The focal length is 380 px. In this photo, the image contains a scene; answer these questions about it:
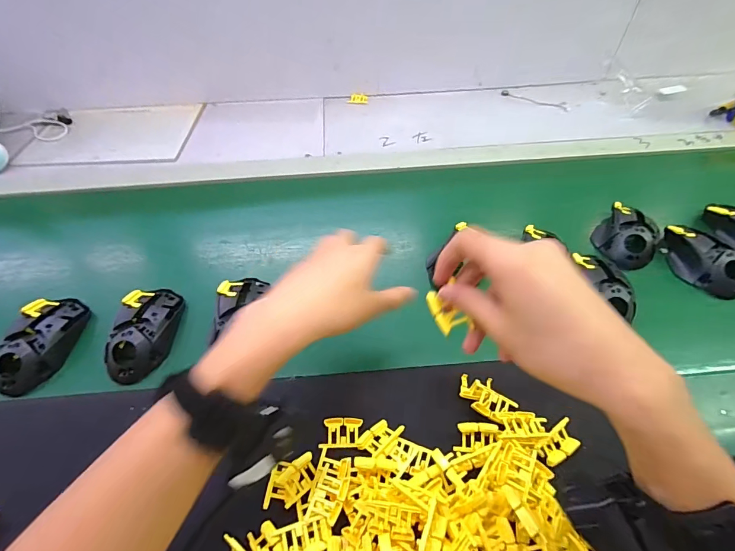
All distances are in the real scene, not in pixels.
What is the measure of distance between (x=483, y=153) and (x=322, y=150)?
295 mm

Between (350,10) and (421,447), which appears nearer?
(421,447)

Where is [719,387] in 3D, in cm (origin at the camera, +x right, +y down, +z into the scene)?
(36.2, 11.6, 38.6)

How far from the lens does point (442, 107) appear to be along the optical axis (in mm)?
794

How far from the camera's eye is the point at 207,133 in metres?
0.730

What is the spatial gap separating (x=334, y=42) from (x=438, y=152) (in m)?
0.334

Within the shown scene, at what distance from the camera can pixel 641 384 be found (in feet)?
0.664

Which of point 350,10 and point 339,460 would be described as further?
point 350,10

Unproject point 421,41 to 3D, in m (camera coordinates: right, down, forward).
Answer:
(0.108, -0.473, 0.758)

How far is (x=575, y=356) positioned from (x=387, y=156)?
0.543 meters

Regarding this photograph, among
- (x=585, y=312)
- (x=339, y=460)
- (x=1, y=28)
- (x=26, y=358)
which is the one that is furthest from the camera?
(x=1, y=28)

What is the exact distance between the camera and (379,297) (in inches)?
12.22

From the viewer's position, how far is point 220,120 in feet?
2.477

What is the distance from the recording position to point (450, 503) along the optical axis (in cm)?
30.9

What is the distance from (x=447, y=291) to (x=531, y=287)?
7.9 cm

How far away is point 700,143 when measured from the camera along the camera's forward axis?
2.214ft

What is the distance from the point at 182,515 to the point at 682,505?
0.296 meters

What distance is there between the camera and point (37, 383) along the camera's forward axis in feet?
1.349

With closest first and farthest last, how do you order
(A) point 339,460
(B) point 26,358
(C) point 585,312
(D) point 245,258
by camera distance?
(C) point 585,312 → (A) point 339,460 → (B) point 26,358 → (D) point 245,258

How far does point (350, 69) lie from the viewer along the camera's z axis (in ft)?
2.628

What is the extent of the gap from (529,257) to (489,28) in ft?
2.337

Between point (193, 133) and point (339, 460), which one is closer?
point (339, 460)

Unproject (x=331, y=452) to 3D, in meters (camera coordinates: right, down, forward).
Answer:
(-0.034, 0.163, 0.346)
